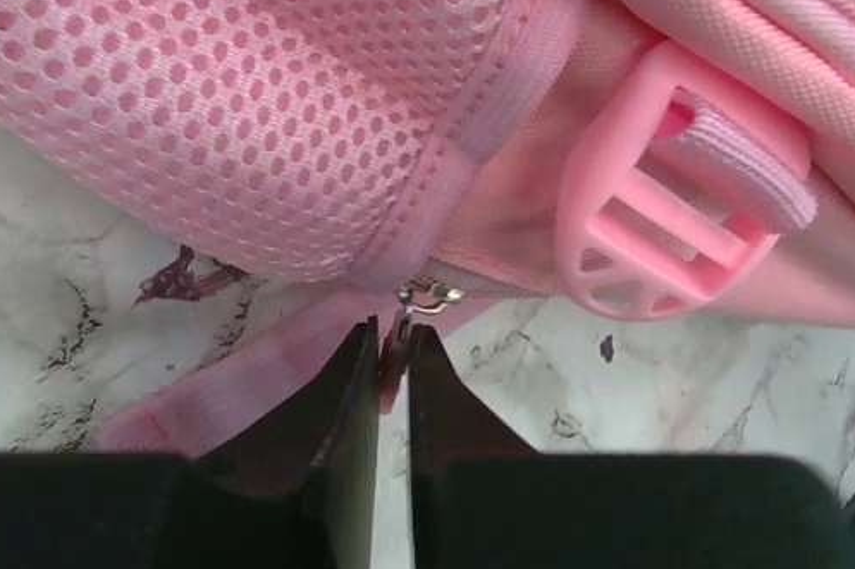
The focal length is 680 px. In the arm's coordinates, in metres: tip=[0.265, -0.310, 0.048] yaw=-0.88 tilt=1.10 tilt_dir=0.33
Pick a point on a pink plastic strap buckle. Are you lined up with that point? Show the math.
Pink plastic strap buckle: pixel (628, 269)
Spot straight below the gripper: (395, 341)
Error right in the picture ≈ 0.001 m
Error up in the picture ≈ 0.011 m
Picture right, in the arm's axes = (cos(yaw), sin(yaw)) = (cos(-0.88), sin(-0.88)) = (0.637, -0.771)
Picture up, in the arm's axes = (-sin(yaw), cos(yaw)) = (0.771, 0.637)
Move = error right · picture right + error up · picture up = 0.001 · (0.637, -0.771) + 0.011 · (0.771, 0.637) = (0.009, 0.006) m
Target = tip + move = (0.265, -0.310) + (0.009, 0.006) = (0.274, -0.304) m
Length of the move = √(0.009² + 0.006²) = 0.011 m
Lined up (within 0.02 m)? 0.011 < 0.02, so yes
